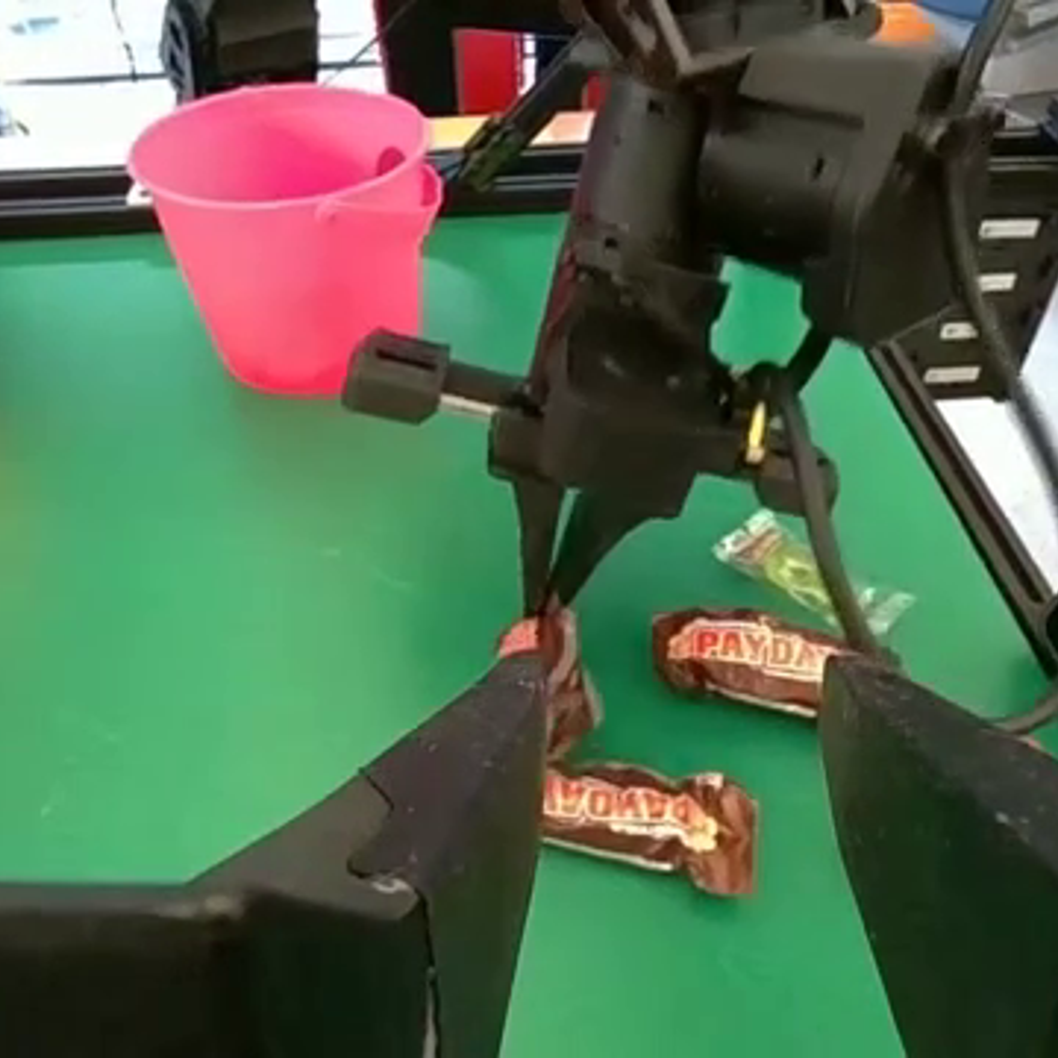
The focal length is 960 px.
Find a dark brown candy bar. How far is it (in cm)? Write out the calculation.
Location: (739, 656)
Opposite edges: (736, 699), (755, 613)
Size in pixels = sqrt((755 - 736)^2 + (699 - 613)^2) = 88 px
Real size: about 3.4 cm
Distance = focal length * real size / size in pixels = 960 * 3.4 / 88 = 37.1 cm
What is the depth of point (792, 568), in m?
0.41
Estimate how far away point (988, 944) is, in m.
0.06
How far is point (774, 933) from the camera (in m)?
0.31
